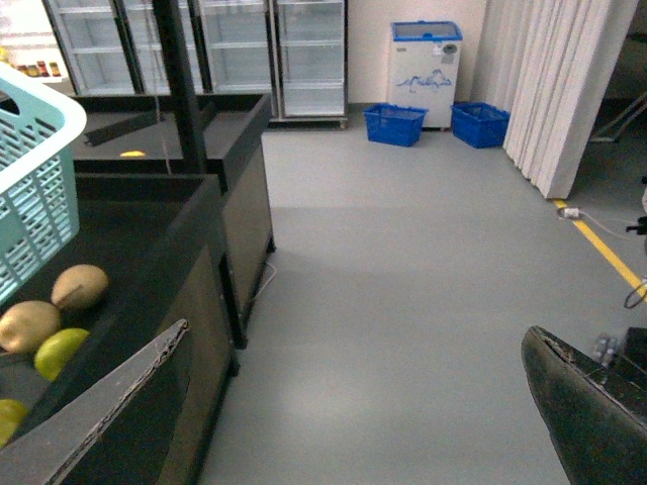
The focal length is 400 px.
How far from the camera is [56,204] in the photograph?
425 mm

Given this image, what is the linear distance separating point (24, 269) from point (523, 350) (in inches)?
20.62

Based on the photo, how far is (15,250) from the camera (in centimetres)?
40.9

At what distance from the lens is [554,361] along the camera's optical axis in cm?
8.6

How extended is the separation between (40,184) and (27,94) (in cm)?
10.3

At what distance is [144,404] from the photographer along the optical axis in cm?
7.6

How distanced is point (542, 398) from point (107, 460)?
0.292 feet

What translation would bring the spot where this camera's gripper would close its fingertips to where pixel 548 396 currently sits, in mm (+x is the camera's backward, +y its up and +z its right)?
(12, -11, 42)

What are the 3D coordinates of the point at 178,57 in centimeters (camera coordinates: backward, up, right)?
(-82.4, 39.3, -29.9)

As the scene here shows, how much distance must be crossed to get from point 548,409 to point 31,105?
0.513 metres

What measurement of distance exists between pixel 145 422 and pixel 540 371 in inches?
3.36

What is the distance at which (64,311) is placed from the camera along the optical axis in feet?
1.859

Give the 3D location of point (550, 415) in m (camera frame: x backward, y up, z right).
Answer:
(-0.088, -0.037, 0.050)

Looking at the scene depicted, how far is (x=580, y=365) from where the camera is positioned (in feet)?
0.265

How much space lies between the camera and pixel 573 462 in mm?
82

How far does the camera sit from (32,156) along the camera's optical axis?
0.357m

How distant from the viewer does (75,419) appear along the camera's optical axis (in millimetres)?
66

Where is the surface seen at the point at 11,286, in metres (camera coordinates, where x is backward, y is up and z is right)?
(-0.448, -0.044, -0.350)

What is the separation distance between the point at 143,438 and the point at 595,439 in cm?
8.6
